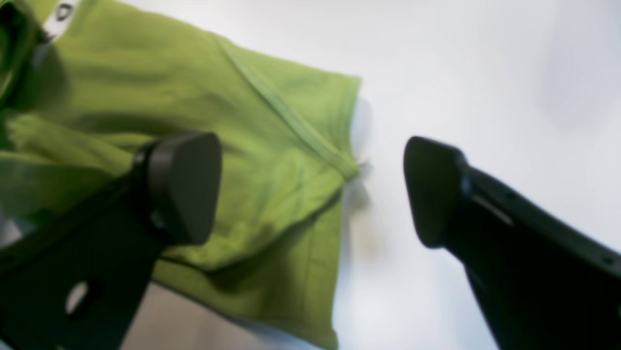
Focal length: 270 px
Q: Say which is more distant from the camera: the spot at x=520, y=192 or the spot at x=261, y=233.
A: The spot at x=520, y=192
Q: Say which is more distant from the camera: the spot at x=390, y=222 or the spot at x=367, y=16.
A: The spot at x=367, y=16
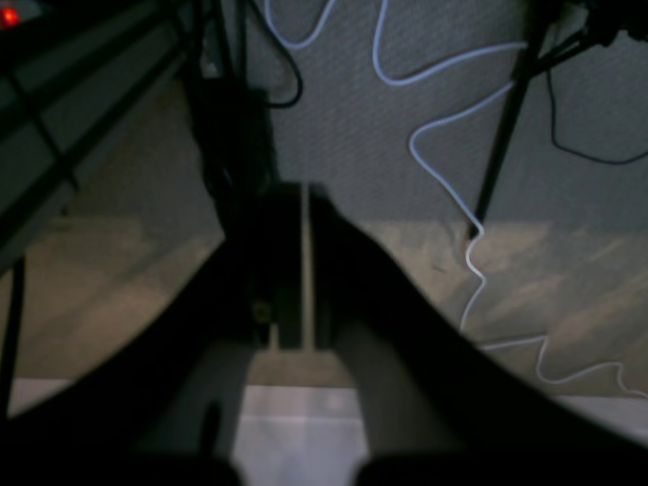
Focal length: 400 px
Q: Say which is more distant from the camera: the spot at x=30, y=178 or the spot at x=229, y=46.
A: The spot at x=229, y=46
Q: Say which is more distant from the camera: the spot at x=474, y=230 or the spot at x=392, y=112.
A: The spot at x=474, y=230
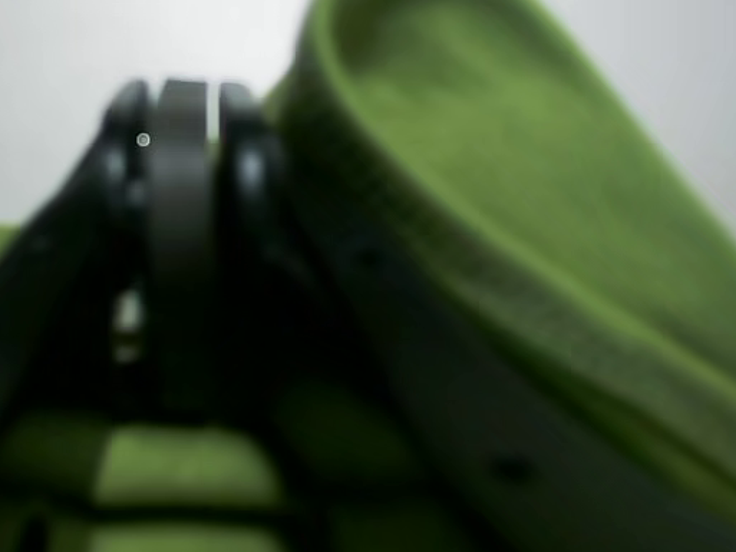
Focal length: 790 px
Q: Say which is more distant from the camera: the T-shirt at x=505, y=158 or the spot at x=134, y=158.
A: The T-shirt at x=505, y=158
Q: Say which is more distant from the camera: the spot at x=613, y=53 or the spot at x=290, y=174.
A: The spot at x=613, y=53
